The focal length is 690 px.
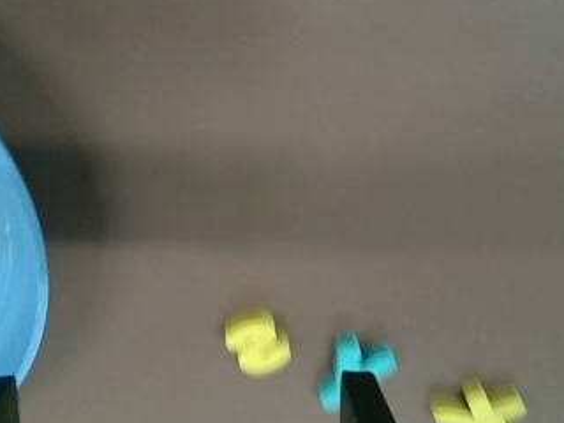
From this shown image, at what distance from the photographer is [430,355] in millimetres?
291

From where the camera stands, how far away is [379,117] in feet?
0.76

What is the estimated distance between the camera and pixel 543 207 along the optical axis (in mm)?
258

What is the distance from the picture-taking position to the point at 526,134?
9.49 inches

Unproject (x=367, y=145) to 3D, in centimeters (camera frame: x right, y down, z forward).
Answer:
(2.9, -2.3, 23.6)

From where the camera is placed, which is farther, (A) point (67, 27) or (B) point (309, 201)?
(B) point (309, 201)

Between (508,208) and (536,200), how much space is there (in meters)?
0.01

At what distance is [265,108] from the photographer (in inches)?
8.81

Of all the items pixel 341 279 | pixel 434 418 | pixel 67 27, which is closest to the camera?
pixel 67 27

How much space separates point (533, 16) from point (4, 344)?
0.21m

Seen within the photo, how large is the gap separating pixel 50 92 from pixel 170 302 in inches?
3.67

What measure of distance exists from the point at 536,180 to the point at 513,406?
4.09 inches

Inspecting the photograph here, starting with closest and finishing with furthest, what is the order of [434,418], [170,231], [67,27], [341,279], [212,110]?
[67,27] < [212,110] < [170,231] < [341,279] < [434,418]

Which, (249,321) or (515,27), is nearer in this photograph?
(515,27)

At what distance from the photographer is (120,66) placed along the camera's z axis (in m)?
0.21

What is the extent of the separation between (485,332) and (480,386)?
0.086 feet

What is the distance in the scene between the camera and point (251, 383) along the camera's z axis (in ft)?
0.94

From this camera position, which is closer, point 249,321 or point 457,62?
point 457,62

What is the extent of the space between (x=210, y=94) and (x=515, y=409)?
189 millimetres

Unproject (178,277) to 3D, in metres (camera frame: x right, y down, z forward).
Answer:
(-0.039, 0.024, 0.256)

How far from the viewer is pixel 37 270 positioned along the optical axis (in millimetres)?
215

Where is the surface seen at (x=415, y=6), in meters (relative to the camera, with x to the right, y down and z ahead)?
(0.041, -0.064, 0.212)

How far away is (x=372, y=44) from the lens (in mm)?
217
